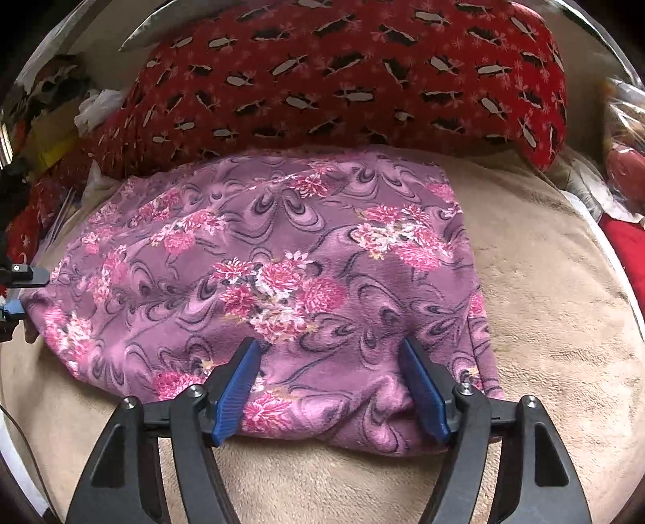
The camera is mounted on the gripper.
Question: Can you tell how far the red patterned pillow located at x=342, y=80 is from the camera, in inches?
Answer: It's 10.3 inches away.

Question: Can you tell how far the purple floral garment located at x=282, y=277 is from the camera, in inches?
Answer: It's 5.4 inches away.

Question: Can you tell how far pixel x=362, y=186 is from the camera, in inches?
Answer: It's 6.7 inches away.

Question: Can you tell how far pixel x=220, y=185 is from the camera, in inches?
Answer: It's 7.8 inches away.

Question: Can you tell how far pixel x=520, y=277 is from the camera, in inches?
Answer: It's 5.2 inches away.

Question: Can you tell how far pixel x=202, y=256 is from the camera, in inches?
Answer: It's 5.7 inches away.

